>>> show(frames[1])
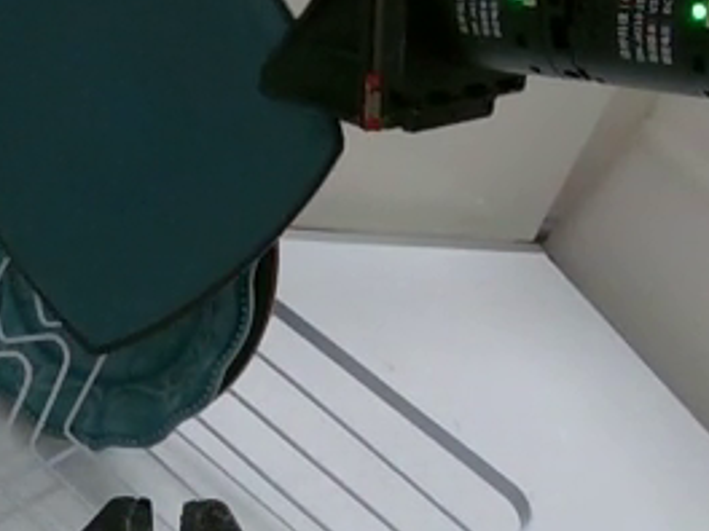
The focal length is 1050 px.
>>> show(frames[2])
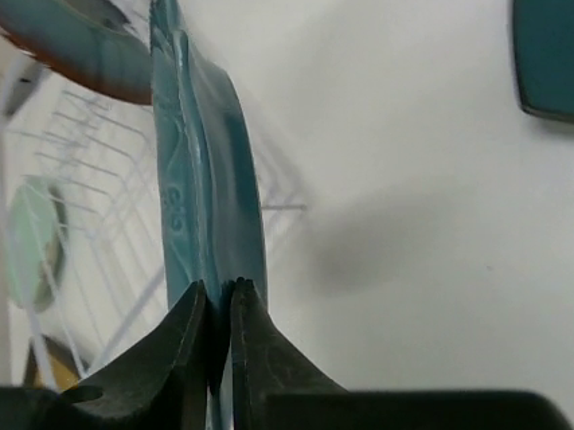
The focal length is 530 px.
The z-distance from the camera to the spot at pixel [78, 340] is 68.8 centimeters.
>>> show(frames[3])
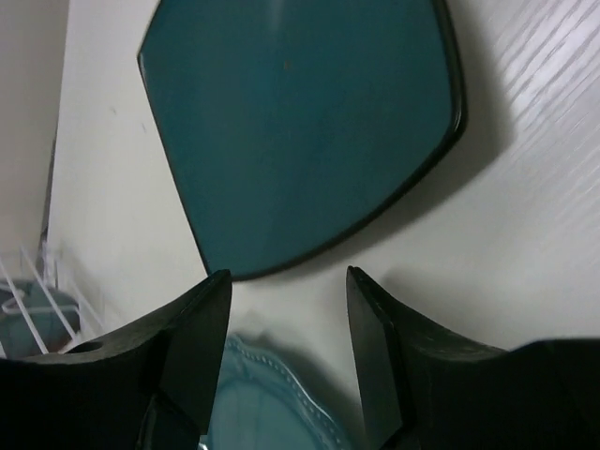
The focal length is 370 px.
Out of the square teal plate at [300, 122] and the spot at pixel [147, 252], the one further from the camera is the spot at pixel [147, 252].
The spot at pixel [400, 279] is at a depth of 16.3 centimeters.
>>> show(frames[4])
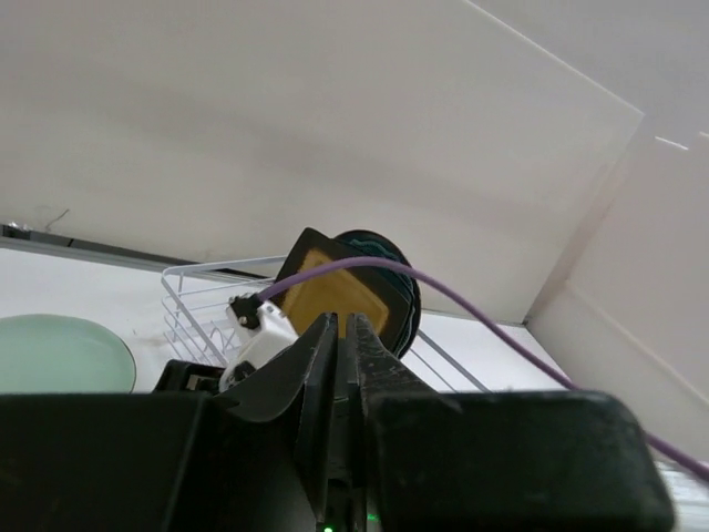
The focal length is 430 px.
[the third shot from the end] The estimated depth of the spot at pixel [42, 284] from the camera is 77.3 centimeters.
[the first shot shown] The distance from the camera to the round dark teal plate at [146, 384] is 52.9 centimeters.
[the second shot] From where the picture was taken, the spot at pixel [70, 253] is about 72.3 centimeters away.
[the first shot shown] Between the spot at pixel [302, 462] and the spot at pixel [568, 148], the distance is 52.1 centimeters.
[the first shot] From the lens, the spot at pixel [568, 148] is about 106.9 centimeters away.
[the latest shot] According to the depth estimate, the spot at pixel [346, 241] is 63.1 centimeters from the camera.
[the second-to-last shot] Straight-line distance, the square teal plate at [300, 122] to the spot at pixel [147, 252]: 23.6 centimeters.
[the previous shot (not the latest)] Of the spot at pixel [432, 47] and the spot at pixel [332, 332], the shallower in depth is the spot at pixel [432, 47].
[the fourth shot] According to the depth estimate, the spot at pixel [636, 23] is 78.3 centimeters from the camera.
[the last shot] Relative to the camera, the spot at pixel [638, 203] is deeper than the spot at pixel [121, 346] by 39.0 centimeters.
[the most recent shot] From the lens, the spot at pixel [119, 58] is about 57.1 centimeters away.
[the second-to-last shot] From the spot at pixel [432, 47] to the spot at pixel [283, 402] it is 18.3 centimeters.
